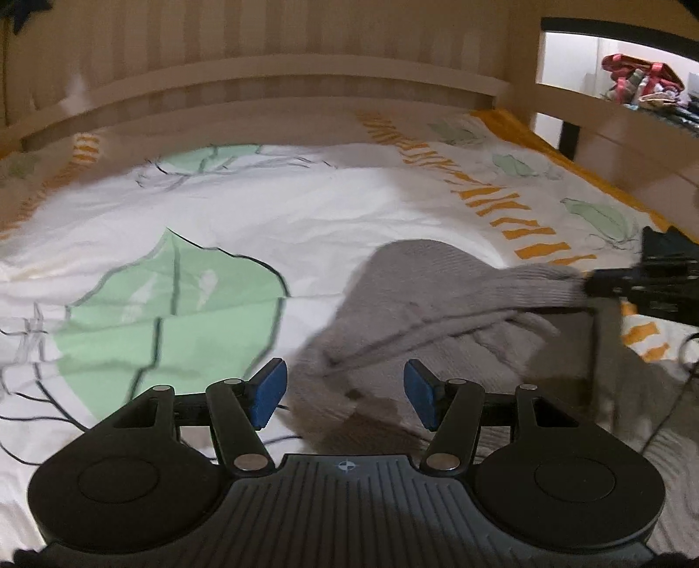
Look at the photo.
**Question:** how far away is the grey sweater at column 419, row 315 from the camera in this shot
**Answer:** The camera is 20.1 centimeters from the grey sweater at column 419, row 315.

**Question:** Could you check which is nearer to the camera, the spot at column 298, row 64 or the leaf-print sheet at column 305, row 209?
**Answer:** Looks like the leaf-print sheet at column 305, row 209.

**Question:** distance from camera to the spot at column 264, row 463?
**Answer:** About 6.1 centimeters from the camera.

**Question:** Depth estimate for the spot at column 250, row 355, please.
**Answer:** 20.7 centimeters.

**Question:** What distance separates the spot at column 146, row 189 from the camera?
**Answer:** That's 45.1 centimeters.

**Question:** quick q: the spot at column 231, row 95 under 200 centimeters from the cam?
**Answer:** yes

